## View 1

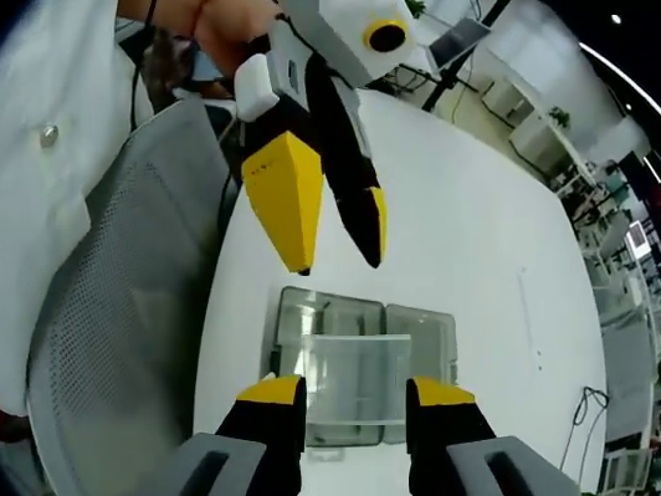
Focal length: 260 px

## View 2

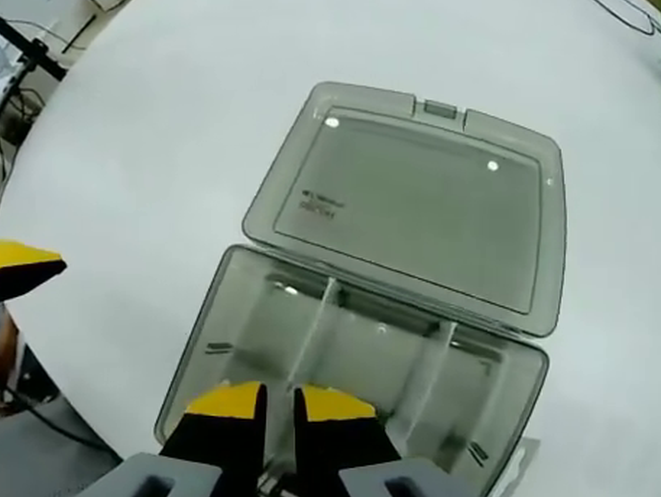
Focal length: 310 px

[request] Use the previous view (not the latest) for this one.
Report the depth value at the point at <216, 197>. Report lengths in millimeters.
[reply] Approximately 316 mm.
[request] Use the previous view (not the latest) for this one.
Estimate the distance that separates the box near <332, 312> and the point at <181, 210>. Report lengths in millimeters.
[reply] Approximately 207 mm.
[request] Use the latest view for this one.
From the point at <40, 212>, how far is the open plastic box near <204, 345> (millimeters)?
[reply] Approximately 342 mm.
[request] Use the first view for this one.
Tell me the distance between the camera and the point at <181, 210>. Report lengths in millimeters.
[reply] Approximately 258 mm.
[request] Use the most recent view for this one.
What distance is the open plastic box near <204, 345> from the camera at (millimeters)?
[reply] Approximately 139 mm.
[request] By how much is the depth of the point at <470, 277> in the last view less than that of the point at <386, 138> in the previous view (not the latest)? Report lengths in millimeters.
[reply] 393 mm.
